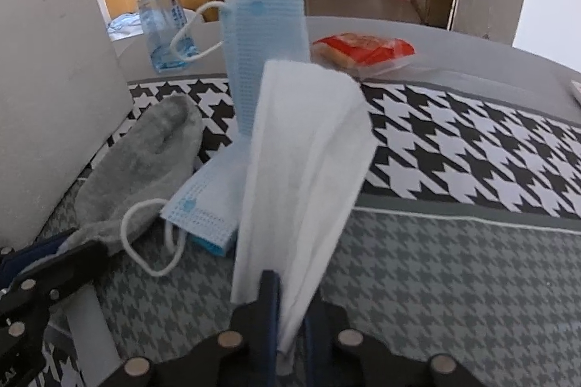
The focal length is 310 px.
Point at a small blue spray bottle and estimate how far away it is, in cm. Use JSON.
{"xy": [162, 14], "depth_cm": 22.9}
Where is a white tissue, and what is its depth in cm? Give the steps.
Location: (313, 144)
Edge pixels: (243, 209), (343, 227)
Apparent span = √((343 - 243)² + (227 - 209)²) = 102 px
True span ≈ 4.1 cm
Depth = focal length × true span / apparent span = 310 × 4.1 / 102 = 12.5 cm
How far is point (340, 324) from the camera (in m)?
0.088
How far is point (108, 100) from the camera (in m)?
0.202
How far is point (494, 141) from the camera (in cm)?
18.0
